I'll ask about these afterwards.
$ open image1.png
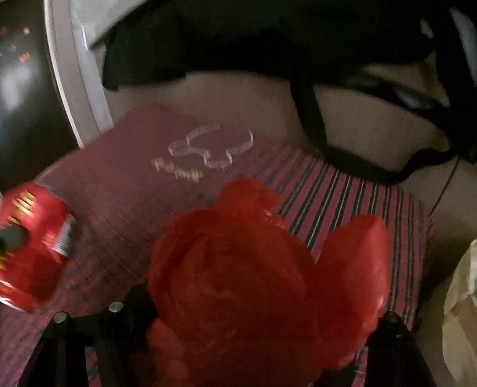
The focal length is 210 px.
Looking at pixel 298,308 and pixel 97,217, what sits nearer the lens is pixel 298,308.
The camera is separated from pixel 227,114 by 33.1 cm.
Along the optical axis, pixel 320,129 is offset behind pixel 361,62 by 7.9 cm.
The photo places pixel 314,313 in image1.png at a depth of 6.0 cm.
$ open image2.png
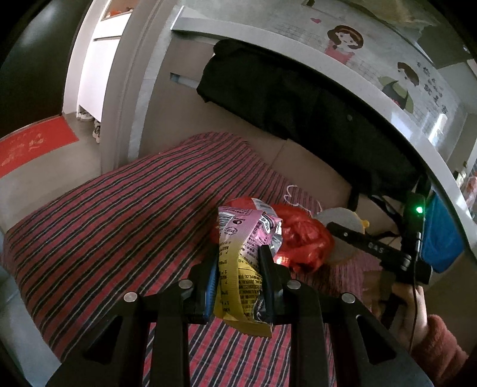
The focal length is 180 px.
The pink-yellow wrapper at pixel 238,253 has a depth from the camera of 9.7 cm.
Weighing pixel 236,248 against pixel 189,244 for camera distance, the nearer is pixel 236,248.
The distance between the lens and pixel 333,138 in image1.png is 23.7 cm.
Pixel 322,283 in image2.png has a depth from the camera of 24.1 cm.
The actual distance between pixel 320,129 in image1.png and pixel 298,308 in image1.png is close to 22.9 cm.
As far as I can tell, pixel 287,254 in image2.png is 20.7 cm from the camera.
